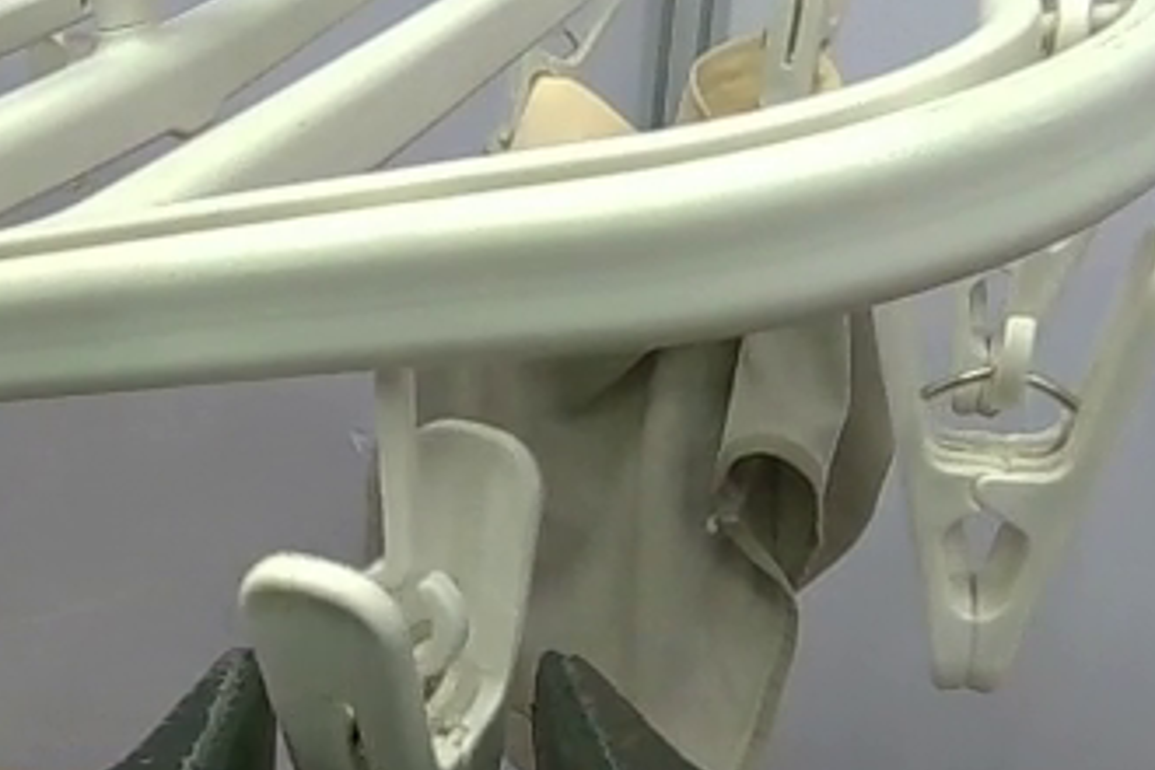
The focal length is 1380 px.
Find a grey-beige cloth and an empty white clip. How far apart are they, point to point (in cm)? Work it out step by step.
Grey-beige cloth: pixel (666, 530), depth ≈ 38.9 cm
Empty white clip: pixel (397, 670), depth ≈ 12.1 cm
Offset in the image plane ≈ 7.3 cm
Depth offset = 38.9 - 12.1 = 26.8 cm
Straight-line distance = √(offset in the image plane² + depth offset²) = √(7.3² + 26.8²) = 27.8 cm
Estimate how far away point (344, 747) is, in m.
0.13
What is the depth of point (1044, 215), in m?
0.10
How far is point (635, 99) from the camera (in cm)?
75.1
